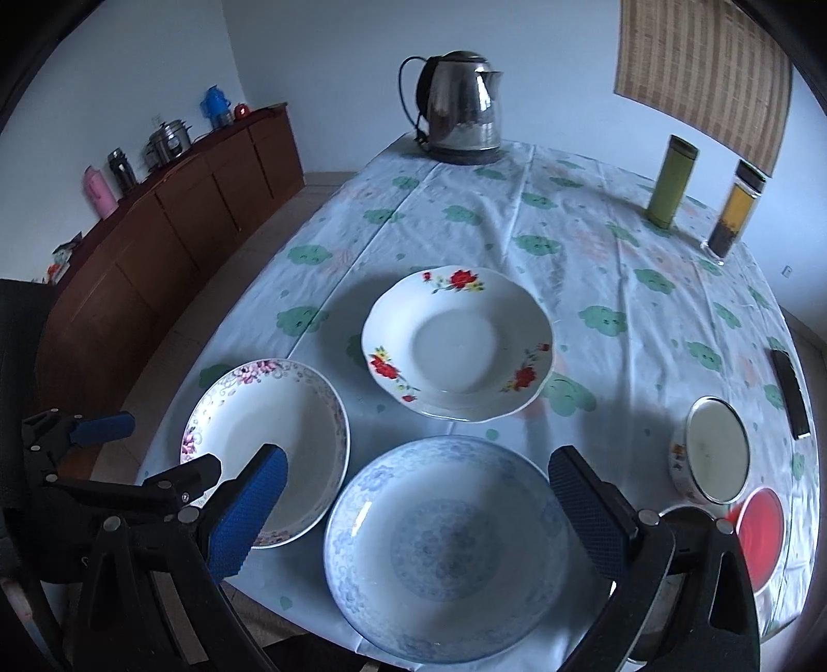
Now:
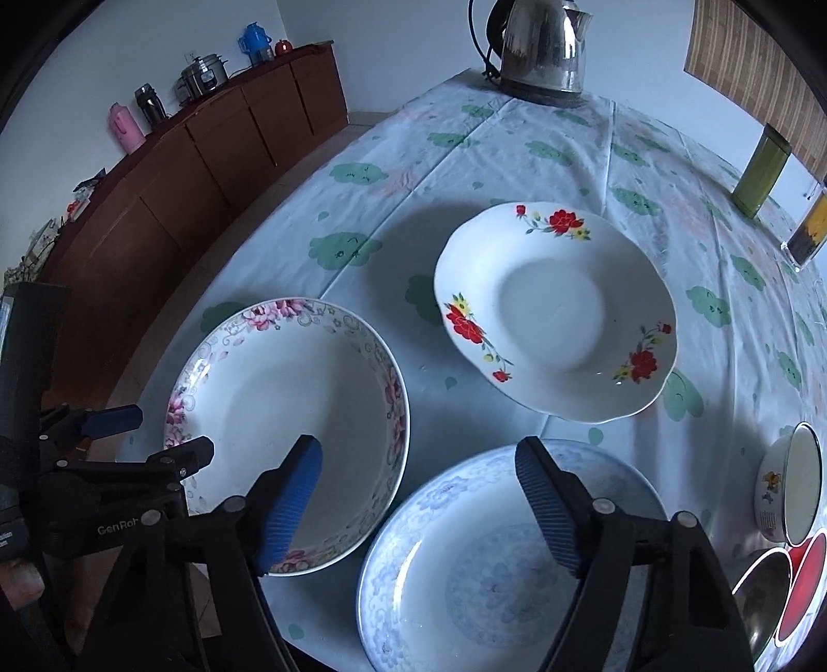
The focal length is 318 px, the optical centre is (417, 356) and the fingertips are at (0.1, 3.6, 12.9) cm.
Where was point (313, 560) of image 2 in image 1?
[294, 533]
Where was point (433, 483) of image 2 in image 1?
[366, 470]
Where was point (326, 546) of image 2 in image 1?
[303, 524]
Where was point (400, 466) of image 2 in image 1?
[345, 463]
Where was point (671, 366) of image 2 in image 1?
[548, 375]
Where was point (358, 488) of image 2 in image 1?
[320, 482]
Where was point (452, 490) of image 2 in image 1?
[382, 476]
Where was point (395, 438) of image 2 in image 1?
[342, 446]
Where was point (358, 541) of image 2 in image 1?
[321, 515]
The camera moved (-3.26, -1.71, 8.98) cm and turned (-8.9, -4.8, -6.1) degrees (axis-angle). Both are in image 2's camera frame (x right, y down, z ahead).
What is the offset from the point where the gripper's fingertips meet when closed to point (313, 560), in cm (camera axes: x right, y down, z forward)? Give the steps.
In image 1: (294, 533)
Lens distortion: significant, but it mostly cancels in the depth
Without the rotation = (294, 533) rotated by (8.9, 4.8, 6.1) degrees = (317, 458)
Parallax in y = 458 - 560 = -102 px
Pixels from centre = 458 - 356 = 102 px
Depth = (focal length * move down - pixels from centre * move ahead) / parallax = (318 * (-1.71) - 102 * 8.98) / (-102) = (-543.78 - 915.96) / (-102) = -1459.74 / (-102) = 14.3 cm
Right of the camera ≈ -5.7 cm
Down from the camera ≈ 11.3 cm
From the fingertips = (right, down, depth) - fingertips = (-5.7, 11.3, 14.3) - (0.1, 3.6, 12.9) = (-5.8, 7.7, 1.4) cm
Is that point where the fingertips would close? no
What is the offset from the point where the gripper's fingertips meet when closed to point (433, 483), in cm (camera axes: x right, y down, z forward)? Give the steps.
In image 1: (366, 470)
Lens distortion: small
Without the rotation = (366, 470) rotated by (8.9, 4.8, 6.1) degrees = (386, 412)
Parallax in y = 412 - 483 = -71 px
Pixels from centre = 412 - 356 = 56 px
Depth = (focal length * move down - pixels from centre * move ahead) / parallax = (318 * (-1.71) - 56 * 8.98) / (-71) = (-543.78 - 502.88) / (-71) = -1046.66 / (-71) = 14.7 cm
Right of the camera ≈ 0.8 cm
Down from the camera ≈ 6.3 cm
From the fingertips = (right, down, depth) - fingertips = (0.8, 6.3, 14.7) - (0.1, 3.6, 12.9) = (0.7, 2.7, 1.8) cm
Is that point where the fingertips would close? no
